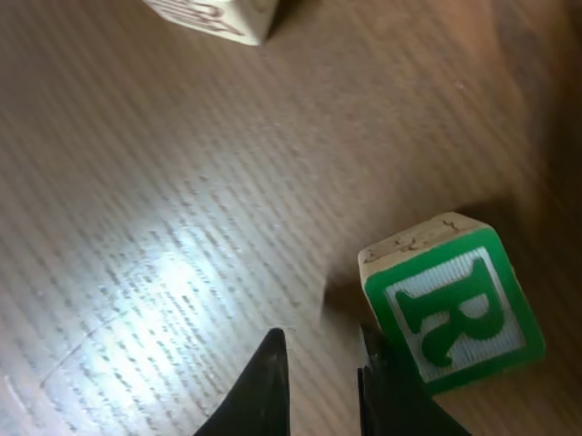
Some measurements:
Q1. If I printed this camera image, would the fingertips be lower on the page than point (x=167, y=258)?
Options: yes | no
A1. yes

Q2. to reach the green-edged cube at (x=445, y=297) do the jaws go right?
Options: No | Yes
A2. Yes

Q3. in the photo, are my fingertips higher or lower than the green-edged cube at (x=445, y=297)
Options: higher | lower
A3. lower

